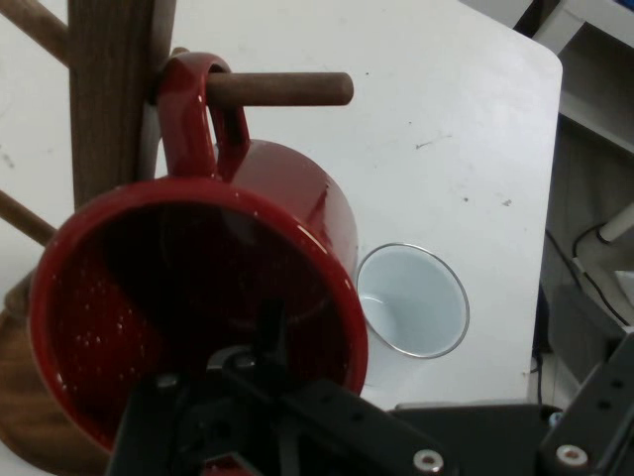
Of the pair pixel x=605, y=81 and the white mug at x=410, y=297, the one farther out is pixel x=605, y=81.
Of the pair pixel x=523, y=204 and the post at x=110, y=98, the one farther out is pixel x=523, y=204.
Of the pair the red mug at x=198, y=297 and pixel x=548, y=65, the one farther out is pixel x=548, y=65.
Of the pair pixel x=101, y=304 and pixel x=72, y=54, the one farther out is pixel x=101, y=304.
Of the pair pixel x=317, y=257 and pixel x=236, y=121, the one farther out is pixel x=236, y=121.
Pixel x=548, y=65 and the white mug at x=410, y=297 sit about 43.3 cm from each other.
